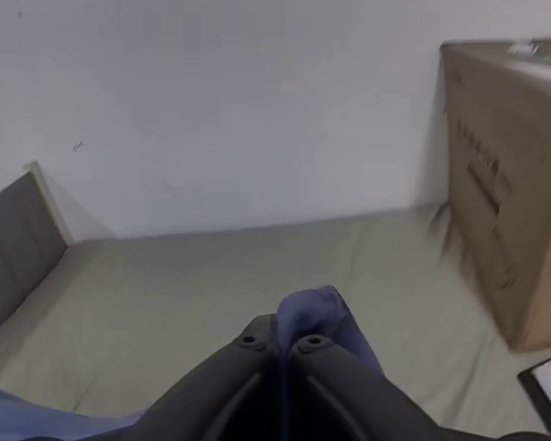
Query: When you look at this picture and think about how far things are from the camera, which would you say is nearer, the surface at <96, 119> or the surface at <381, 360>?
Result: the surface at <381, 360>
Query: From the camera's point of view, is the surface at <431, 63> more than 180 centimetres away? (yes/no)
Result: no
Query: How far does the surface at <371, 210> lie from the point of view of this shot?
Result: around 113.0 centimetres
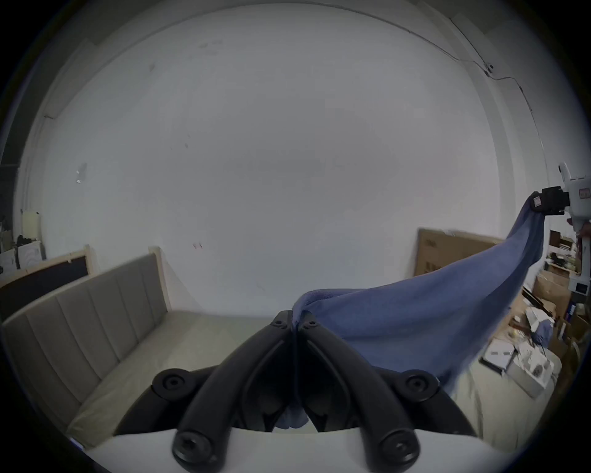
Query: From the camera's point of view, is the surface at <286, 204> more than 50 centimetres away? (yes/no)
Result: yes
Query: How far does the surface at <239, 111> lie from the point of view of this shot?
Result: around 74.5 centimetres
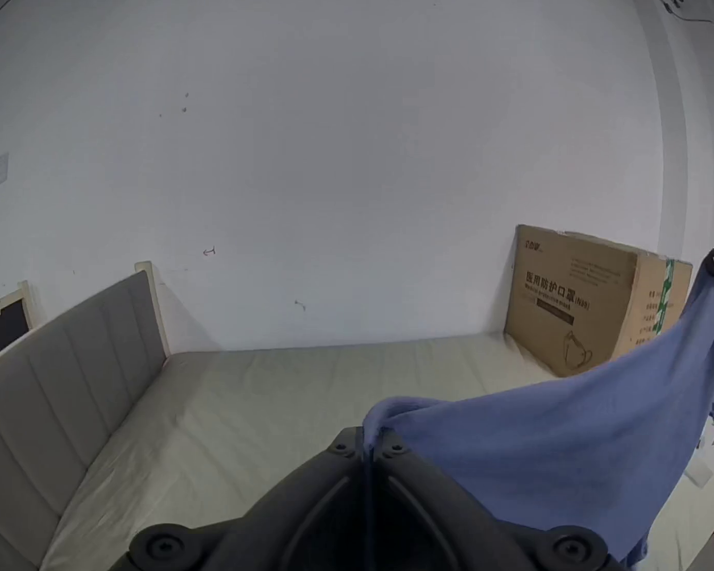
Query: From the camera's point of view, is the surface at <444, 210> more than 80 centimetres away? (yes/no)
Result: yes
Query: How far does the surface at <338, 89> lie from the point of view of this shot?
Result: around 90.9 centimetres
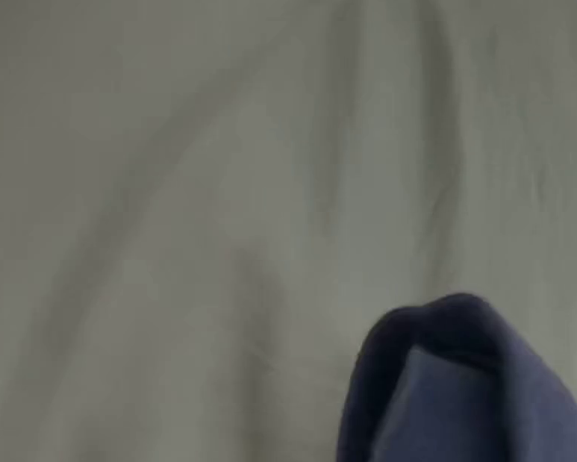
Query: From the camera's point of view, is the surface at <94, 436> more than 5 centimetres away? (yes/no)
Result: yes
Query: How far does the surface at <190, 400> lie from the point of view of this shot?
Result: around 11.1 centimetres
